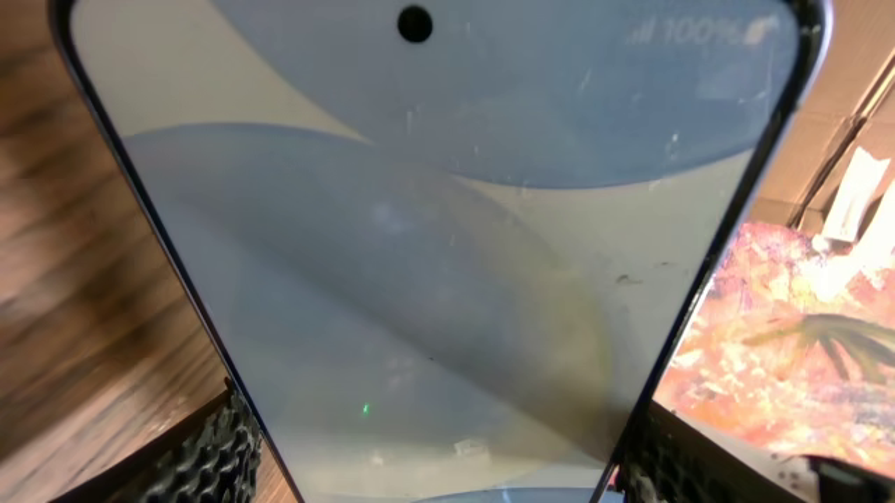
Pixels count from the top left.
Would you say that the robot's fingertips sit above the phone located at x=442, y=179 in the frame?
No.

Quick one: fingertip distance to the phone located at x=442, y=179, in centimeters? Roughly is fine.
6cm.

